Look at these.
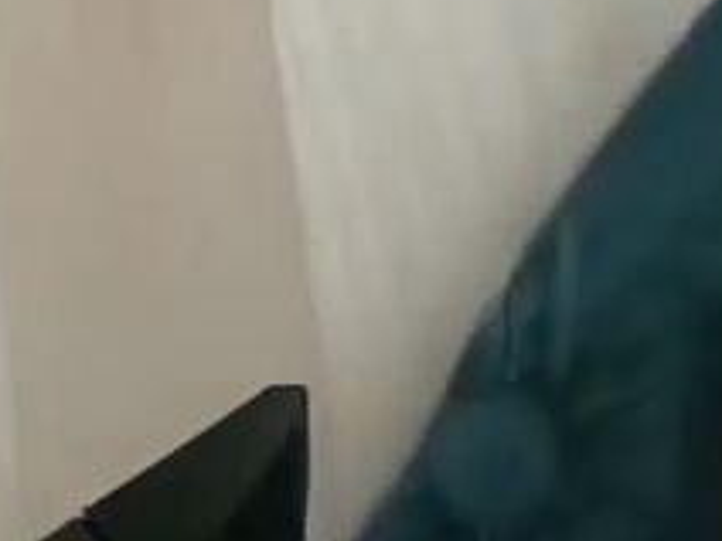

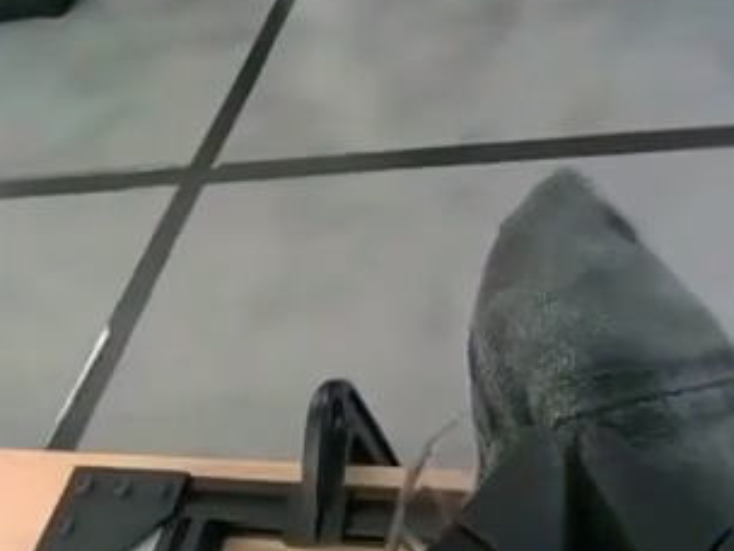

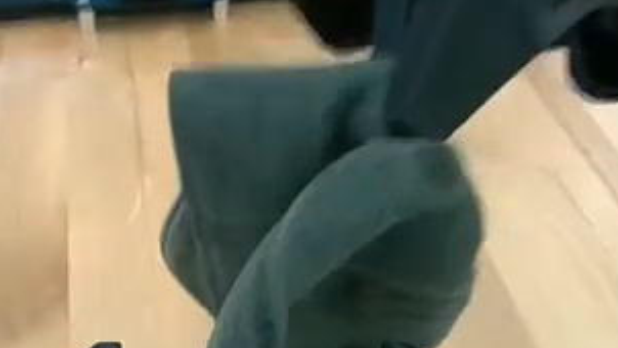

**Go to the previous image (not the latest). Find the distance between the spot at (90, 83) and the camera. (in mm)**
2668 millimeters.

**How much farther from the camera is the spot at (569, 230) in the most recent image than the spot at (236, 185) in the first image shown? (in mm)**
259 millimeters.

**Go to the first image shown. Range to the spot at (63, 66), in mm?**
156 millimeters.

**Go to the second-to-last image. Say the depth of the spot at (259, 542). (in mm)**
330 millimeters.

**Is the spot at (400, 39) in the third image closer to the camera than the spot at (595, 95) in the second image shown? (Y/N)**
Y.

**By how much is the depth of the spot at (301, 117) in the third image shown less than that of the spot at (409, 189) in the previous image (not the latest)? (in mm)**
1720 millimeters.

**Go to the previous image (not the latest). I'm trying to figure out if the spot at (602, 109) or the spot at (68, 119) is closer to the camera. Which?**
The spot at (602, 109).

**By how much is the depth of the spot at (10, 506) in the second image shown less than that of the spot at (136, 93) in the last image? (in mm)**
80 millimeters.

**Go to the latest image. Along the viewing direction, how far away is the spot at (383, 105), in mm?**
136 millimeters.

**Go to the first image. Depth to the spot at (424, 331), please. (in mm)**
141 millimeters.

